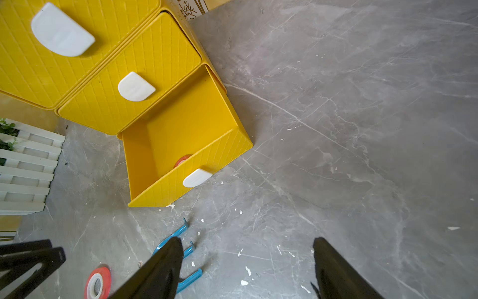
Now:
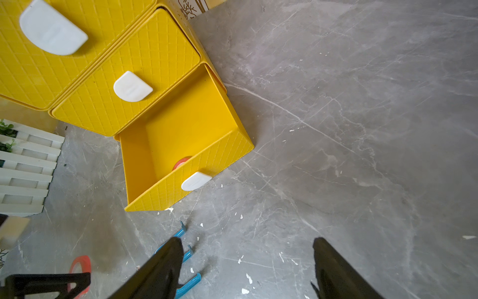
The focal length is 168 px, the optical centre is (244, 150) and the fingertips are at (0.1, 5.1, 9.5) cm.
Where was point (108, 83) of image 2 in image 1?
[113, 83]
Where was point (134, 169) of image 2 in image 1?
[136, 166]
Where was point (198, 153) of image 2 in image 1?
[198, 151]
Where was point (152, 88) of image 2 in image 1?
[155, 88]
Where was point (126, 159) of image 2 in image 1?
[129, 157]
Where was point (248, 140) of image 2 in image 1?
[247, 138]
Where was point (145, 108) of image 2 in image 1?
[147, 108]
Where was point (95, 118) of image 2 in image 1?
[99, 117]
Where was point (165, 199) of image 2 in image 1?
[167, 196]
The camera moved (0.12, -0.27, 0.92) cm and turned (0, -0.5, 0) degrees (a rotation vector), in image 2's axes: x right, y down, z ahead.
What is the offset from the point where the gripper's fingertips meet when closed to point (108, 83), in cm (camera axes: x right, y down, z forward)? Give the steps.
Match in image 1: (113, 83)
Lens distortion: small
With the camera's turn undone = (113, 83) rotated by (0, 0.5, 0) degrees = (115, 83)
Disparity in x = 115 - 108 = 7 px, too small to triangulate
Depth ~ 20.8 cm
Right of the camera ~ -16.8 cm
Down from the camera ~ -7.7 cm
From the fingertips = (right, down, depth) - fingertips = (-16.8, -7.7, 20.8) - (0.1, 5.1, 9.5) = (-16.9, -12.8, 11.3) cm
Between the fingers? no
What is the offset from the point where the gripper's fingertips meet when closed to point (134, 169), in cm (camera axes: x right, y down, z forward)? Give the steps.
Match in image 1: (136, 166)
Lens distortion: small
With the camera's turn undone = (136, 166) rotated by (0, 0.5, 0) degrees = (138, 166)
Disparity in x = 138 - 134 = 4 px, too small to triangulate
Depth ~ 27.2 cm
Right of the camera ~ -17.8 cm
Down from the camera ~ 2.8 cm
From the fingertips = (right, down, depth) - fingertips = (-17.8, 2.8, 27.2) - (0.1, 5.1, 9.5) = (-17.9, -2.3, 17.7) cm
Between the fingers? no
